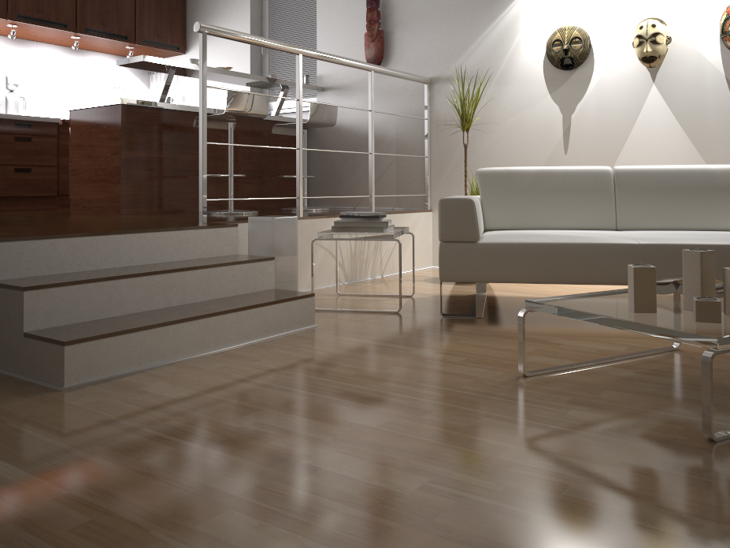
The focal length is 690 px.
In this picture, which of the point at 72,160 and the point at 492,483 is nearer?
the point at 492,483

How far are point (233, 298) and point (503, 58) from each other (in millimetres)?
2974

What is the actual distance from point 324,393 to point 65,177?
4.81m

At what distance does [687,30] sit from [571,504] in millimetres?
3739

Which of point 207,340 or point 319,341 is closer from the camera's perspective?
point 207,340

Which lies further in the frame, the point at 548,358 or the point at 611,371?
the point at 548,358

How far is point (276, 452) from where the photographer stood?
172cm

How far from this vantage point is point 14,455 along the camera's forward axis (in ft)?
5.63

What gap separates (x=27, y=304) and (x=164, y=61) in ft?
8.90

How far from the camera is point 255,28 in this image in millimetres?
6461

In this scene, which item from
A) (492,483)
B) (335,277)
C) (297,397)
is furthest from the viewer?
(335,277)

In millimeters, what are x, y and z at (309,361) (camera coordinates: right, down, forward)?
(-199, 311, 2574)

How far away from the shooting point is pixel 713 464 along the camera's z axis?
5.33 ft

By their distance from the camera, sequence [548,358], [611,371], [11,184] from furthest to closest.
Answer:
[11,184] > [548,358] > [611,371]

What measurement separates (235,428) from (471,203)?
1690mm

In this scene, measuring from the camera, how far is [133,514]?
142cm

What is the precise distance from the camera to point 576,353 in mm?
2660

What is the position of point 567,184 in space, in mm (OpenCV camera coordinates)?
(1094, -478, 3691)

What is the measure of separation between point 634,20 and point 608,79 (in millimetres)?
409

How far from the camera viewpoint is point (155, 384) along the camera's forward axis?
230cm

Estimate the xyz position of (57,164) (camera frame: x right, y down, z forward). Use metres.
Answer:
(-2.71, -0.96, 6.01)

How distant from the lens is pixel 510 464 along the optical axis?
1636 millimetres

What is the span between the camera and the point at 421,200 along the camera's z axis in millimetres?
5471
